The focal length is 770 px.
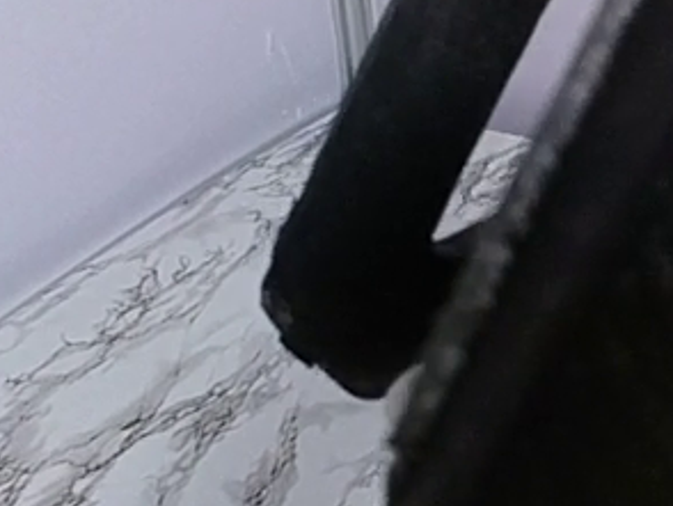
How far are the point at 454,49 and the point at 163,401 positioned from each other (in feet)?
1.460

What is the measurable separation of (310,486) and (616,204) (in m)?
0.392

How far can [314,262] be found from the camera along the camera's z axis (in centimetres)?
6.5

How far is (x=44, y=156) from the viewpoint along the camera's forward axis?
2.020 ft

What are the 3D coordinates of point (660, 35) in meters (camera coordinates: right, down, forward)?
(0.013, -0.009, 0.030)

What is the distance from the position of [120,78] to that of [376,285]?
0.634m

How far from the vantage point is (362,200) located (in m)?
0.065

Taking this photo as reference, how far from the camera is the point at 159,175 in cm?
70.8

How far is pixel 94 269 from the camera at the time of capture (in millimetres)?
623

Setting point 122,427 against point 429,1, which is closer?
point 429,1

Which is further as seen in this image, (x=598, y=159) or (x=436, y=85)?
(x=436, y=85)

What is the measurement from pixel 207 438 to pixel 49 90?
33.0 cm

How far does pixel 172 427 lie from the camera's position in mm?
457

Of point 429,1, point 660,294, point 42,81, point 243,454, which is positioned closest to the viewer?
point 660,294

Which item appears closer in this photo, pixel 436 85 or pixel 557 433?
pixel 557 433

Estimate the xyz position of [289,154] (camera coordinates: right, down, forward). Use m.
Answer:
(-0.046, -0.093, 0.737)

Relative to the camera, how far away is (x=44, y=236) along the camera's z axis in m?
0.635

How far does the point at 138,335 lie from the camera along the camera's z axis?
53.7 cm

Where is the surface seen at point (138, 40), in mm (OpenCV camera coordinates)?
(-177, -184, 651)

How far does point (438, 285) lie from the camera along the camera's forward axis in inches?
2.69

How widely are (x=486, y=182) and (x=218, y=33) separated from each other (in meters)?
0.292

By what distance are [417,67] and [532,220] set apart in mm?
31

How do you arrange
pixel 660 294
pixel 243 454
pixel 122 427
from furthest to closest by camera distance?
1. pixel 122 427
2. pixel 243 454
3. pixel 660 294
